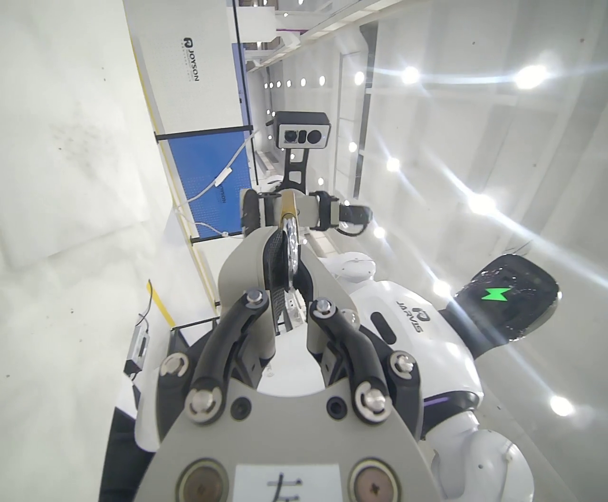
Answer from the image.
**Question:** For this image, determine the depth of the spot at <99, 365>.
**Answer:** 0.7 ft

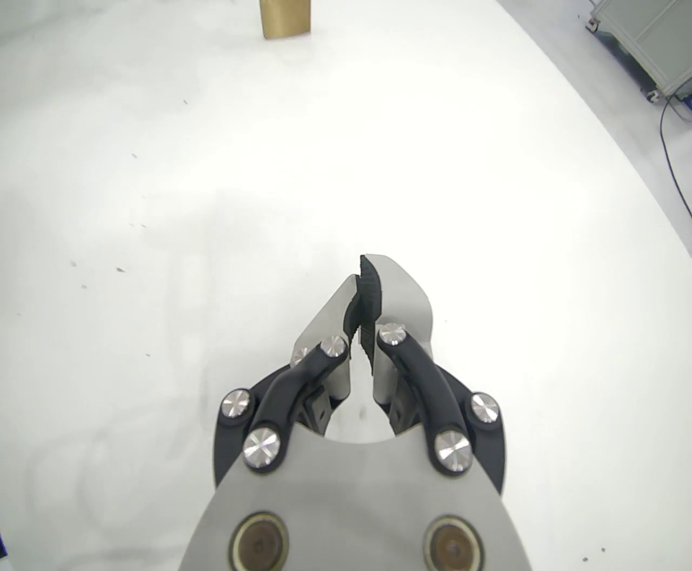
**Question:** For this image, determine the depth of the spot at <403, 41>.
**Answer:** 0.8 ft

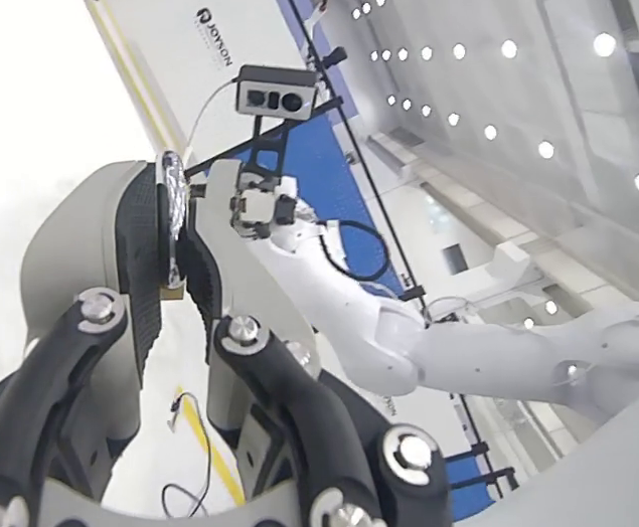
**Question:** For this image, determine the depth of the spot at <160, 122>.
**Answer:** 10.1 ft

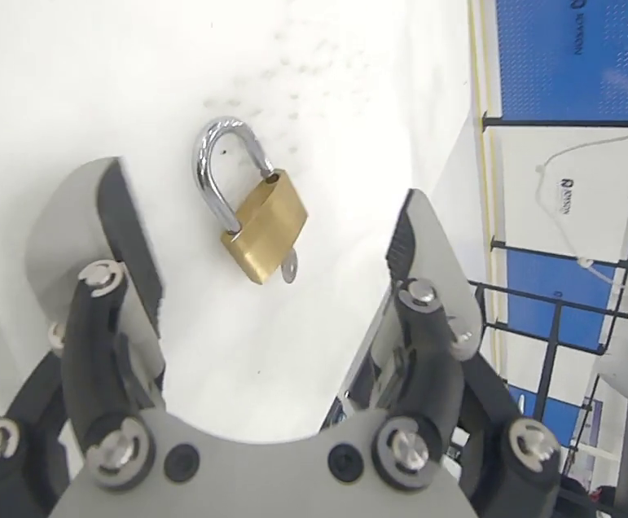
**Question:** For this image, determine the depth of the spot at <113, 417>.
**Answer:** 0.2 ft

